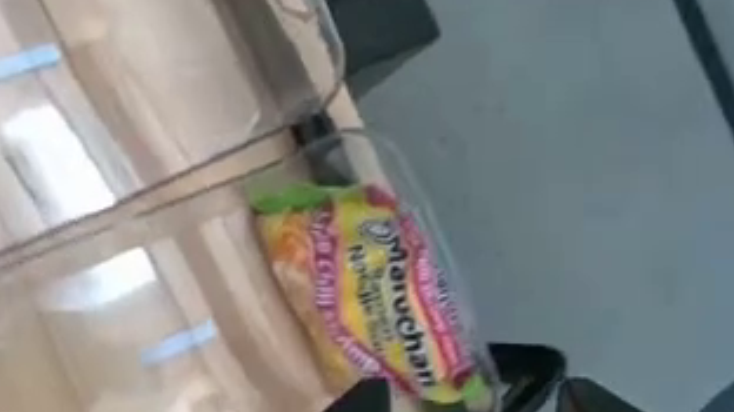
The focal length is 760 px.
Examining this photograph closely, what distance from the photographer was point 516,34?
1.584 meters

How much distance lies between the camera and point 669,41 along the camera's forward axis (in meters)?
1.754

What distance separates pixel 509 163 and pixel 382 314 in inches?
46.98

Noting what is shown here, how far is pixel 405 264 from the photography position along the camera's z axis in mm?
367

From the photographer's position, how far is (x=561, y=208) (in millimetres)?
1563

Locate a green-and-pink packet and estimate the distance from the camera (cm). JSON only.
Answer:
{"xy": [368, 297], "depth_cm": 38.3}

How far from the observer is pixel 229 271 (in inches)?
17.45

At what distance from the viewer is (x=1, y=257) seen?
399 millimetres

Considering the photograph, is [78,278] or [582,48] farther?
[582,48]

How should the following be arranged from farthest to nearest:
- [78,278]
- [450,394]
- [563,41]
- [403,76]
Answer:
1. [563,41]
2. [403,76]
3. [78,278]
4. [450,394]

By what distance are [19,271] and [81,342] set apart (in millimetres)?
48

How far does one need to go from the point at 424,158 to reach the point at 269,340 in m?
1.040

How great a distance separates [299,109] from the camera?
1.534ft

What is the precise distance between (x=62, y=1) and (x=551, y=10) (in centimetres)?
135.2

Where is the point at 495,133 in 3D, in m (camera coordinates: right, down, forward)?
(0.257, -0.142, 1.528)

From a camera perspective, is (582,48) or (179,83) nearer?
(179,83)

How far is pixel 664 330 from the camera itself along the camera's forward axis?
1628 millimetres

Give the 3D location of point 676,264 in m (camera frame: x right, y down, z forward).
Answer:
(0.694, 0.132, 1.666)
